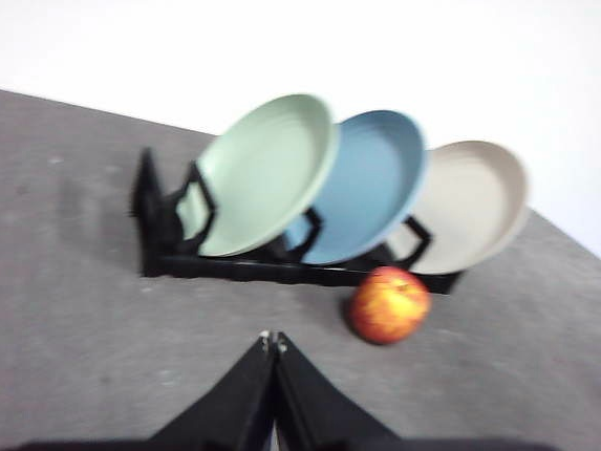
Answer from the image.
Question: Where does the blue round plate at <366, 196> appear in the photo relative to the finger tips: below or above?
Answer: above

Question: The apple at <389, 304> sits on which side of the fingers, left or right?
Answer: right

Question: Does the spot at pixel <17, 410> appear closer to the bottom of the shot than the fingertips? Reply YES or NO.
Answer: YES

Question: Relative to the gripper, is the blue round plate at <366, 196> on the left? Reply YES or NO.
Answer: NO

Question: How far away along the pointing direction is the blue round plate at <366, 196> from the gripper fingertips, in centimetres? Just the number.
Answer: 39.1

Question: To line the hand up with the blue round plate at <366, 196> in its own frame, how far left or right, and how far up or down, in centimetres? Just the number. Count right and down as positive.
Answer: 10.2, 5.3

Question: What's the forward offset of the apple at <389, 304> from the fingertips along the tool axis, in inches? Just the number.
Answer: 11.3

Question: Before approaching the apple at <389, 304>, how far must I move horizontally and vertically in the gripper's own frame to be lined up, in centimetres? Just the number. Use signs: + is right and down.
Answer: 10.9, 13.1

